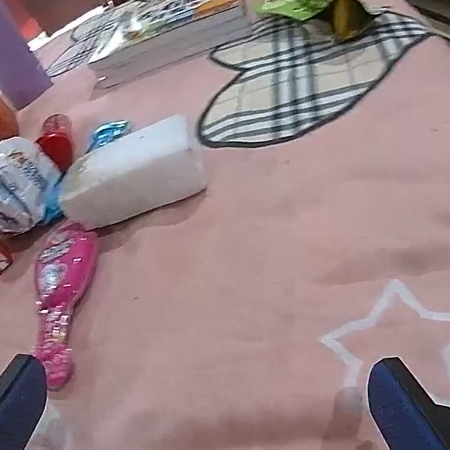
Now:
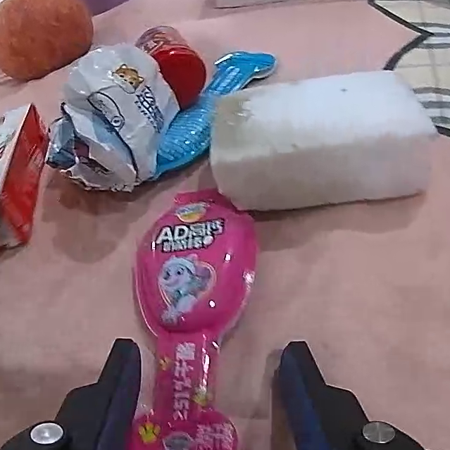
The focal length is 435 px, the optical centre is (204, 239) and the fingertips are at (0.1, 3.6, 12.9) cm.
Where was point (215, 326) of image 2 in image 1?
[67, 299]
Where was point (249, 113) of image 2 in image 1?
[84, 168]
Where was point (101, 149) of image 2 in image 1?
[4, 205]
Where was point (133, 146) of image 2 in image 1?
[25, 201]
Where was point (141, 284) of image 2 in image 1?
[35, 285]
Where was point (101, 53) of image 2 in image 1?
[2, 144]
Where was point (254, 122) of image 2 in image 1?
[87, 172]
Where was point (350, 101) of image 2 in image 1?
[142, 144]
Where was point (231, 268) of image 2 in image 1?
[78, 264]
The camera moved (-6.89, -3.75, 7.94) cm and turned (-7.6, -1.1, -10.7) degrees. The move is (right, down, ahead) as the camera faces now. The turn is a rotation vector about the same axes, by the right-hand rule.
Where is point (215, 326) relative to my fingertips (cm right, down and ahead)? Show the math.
In image 1: (67, 299)
Lens distortion: small
Corrected for the turn = (67, 299) rotated by (7.6, 1.1, 10.7) degrees = (74, 216)
Parallax in x = 74 - 215 = -141 px
Pixels from centre = 74 - 204 = -130 px
Depth = (focal length * move right - pixels from centre * move ahead) / parallax = (435 * (-6.89) - (-130) * 7.94) / (-141) = (-2997.15 - (-1032.2)) / (-141) = -1964.95 / (-141) = 13.9 cm
Right of the camera = (x - centre x) * depth / focal length = (215 - 204) * 13.9 / 435 = 0.4 cm
Down from the camera = (y - centre y) * depth / focal length = (326 - 239) * 13.9 / 435 = 2.8 cm
Offset = (right, down, depth) - fingertips = (0.4, 2.8, 13.9) - (0.1, 3.6, 12.9) = (0.3, -0.8, 1.0) cm
Is that point where the fingertips would close? maybe
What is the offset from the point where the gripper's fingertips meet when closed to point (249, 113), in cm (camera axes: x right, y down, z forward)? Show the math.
In image 1: (84, 168)
Lens distortion: small
Corrected for the turn = (84, 168) rotated by (7.6, 1.1, 10.7) degrees = (110, 87)
Parallax in x = 110 - 249 = -139 px
Pixels from centre = 110 - 204 = -94 px
Depth = (focal length * move right - pixels from centre * move ahead) / parallax = (435 * (-6.89) - (-94) * 7.94) / (-139) = (-2997.15 - (-746.36)) / (-139) = -2250.79 / (-139) = 16.2 cm
Right of the camera = (x - centre x) * depth / focal length = (249 - 204) * 16.2 / 435 = 1.7 cm
Down from the camera = (y - centre y) * depth / focal length = (113 - 239) * 16.2 / 435 = -4.7 cm
Offset = (right, down, depth) - fingertips = (1.7, -4.7, 16.2) - (0.1, 3.6, 12.9) = (1.6, -8.3, 3.3) cm
Is that point where the fingertips would close? no
